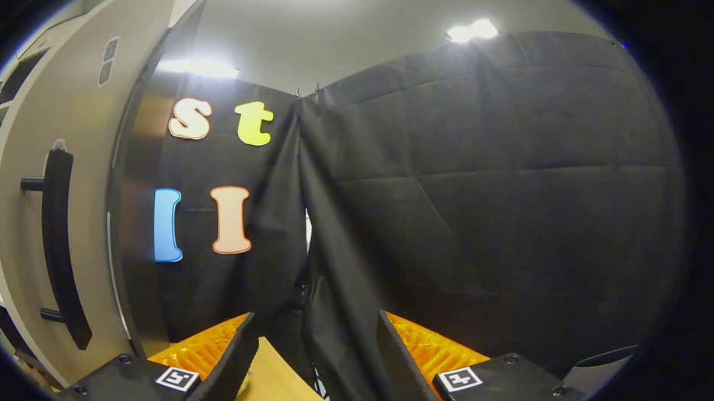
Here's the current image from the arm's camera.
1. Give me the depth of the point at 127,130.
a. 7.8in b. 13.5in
a. 7.8in
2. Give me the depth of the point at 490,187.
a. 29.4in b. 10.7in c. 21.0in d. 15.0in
c. 21.0in
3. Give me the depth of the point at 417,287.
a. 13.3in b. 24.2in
b. 24.2in
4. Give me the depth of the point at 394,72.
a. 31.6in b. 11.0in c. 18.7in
a. 31.6in
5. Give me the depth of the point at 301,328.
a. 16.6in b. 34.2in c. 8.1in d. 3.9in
b. 34.2in
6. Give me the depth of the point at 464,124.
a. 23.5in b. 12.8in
a. 23.5in
